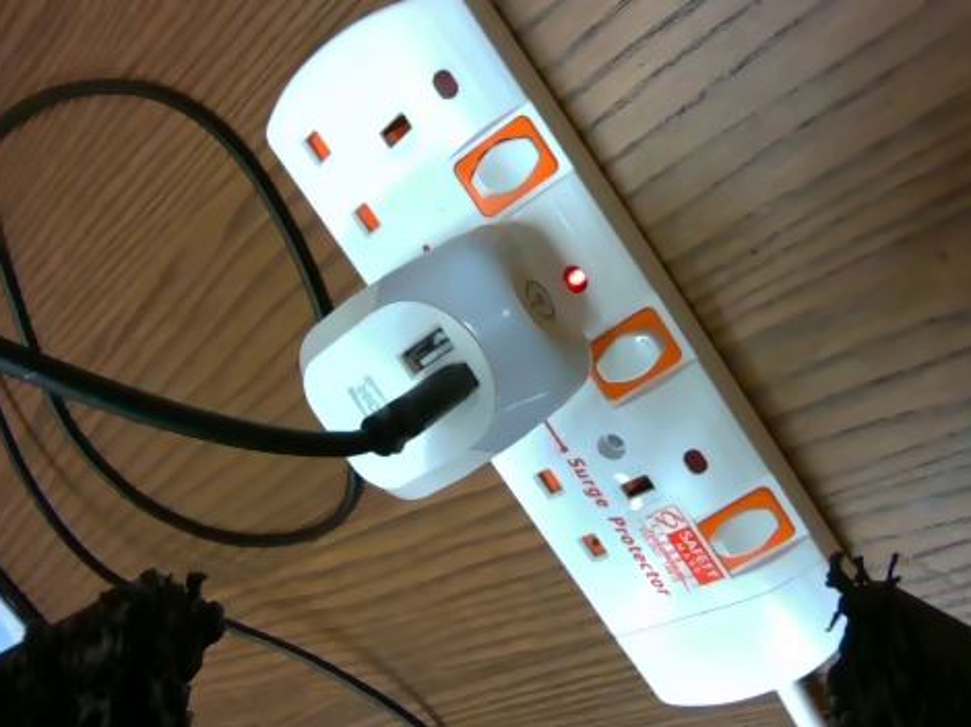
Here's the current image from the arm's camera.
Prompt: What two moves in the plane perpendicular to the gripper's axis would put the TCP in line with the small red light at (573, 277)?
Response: Move the gripper 1.1cm right and 2.4cm up.

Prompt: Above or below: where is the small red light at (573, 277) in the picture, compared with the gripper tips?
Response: In the picture, the small red light at (573, 277) is above the gripper tips.

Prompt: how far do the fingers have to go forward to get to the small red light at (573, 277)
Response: Roughly 8.4cm ahead of the tips.

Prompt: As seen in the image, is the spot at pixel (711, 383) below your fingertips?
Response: No.

